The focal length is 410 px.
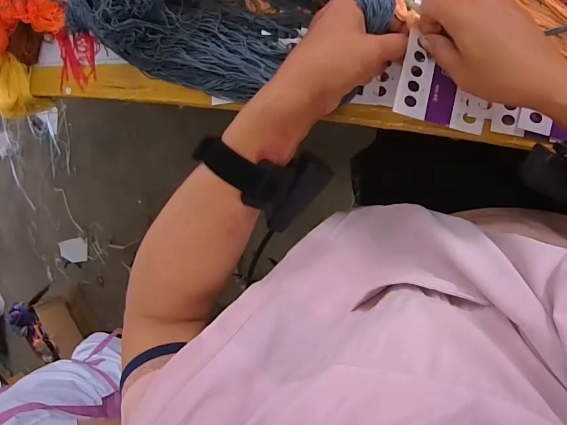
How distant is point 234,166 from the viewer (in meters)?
0.290

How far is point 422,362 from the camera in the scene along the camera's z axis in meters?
0.191

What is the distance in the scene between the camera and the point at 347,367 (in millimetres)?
209

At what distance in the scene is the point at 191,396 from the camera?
234 millimetres

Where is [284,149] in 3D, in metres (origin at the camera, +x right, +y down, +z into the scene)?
(0.000, -0.046, 0.293)

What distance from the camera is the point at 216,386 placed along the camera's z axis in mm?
243

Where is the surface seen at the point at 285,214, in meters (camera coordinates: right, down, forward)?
(0.002, 0.002, 0.349)

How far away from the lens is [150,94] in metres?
0.459

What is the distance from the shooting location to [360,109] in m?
0.354

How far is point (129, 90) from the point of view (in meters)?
0.477

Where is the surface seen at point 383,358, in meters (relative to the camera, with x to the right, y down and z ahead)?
(0.050, 0.080, 0.205)

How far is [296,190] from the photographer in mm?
337
